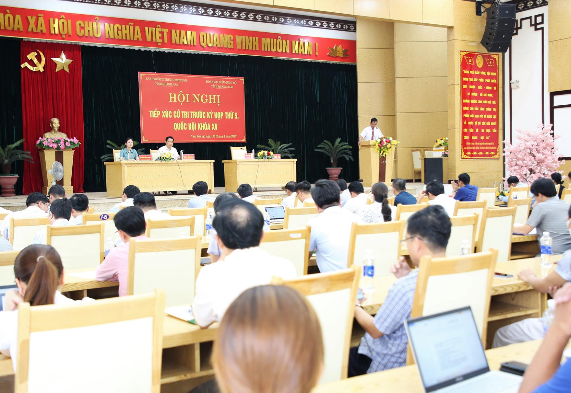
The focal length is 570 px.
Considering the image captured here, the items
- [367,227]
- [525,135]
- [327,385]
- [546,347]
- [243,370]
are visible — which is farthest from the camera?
[525,135]

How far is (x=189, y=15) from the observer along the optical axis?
11.8 metres

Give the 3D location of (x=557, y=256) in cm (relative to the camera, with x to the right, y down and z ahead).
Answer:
(162, 36, 342)

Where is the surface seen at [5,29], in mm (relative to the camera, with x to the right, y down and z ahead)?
(-4926, -2940, 9989)

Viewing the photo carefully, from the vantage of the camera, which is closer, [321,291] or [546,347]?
[546,347]

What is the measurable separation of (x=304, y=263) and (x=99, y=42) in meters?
8.80

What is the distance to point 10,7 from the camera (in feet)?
32.8

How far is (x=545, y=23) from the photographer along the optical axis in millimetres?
11966

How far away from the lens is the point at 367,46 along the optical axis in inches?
542

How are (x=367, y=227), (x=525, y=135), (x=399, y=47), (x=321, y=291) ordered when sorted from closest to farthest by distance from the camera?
(x=321, y=291) → (x=367, y=227) → (x=525, y=135) → (x=399, y=47)

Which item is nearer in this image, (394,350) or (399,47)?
(394,350)

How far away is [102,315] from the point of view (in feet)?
4.94

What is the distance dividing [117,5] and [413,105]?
274 inches

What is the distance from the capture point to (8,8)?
9.97m

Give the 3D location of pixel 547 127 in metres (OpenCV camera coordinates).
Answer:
(5.02, -1.32, 10.94)

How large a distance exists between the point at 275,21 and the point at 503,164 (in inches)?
238

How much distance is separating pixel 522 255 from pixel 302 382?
4929 millimetres

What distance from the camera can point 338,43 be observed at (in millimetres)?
13750

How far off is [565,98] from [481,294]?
11.1 metres

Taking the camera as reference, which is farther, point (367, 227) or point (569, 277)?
point (367, 227)

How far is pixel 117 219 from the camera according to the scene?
323 centimetres

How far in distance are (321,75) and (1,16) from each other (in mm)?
7402

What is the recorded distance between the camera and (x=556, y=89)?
11.8m
